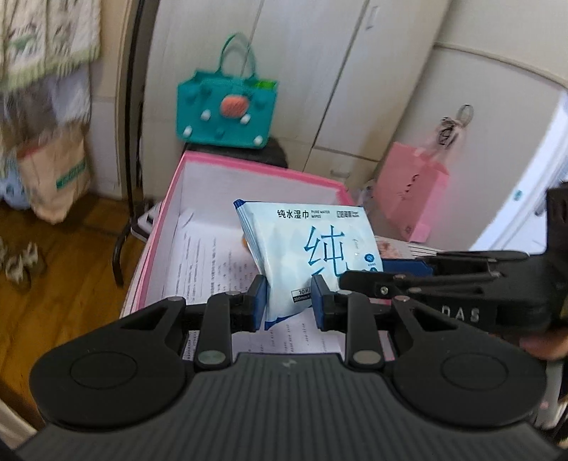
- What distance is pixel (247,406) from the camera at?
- Its depth is about 4.2 cm.
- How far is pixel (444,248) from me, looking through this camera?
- Roughly 73.7 cm from the viewpoint.
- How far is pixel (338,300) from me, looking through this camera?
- Its depth is about 11.1 cm.
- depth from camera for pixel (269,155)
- It's roughly 86.4 cm from the lens.
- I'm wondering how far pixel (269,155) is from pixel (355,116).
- About 43.0 cm, straight-line.
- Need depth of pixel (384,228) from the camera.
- Approximately 105.9 cm.
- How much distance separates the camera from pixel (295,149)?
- Estimated at 107.7 cm.
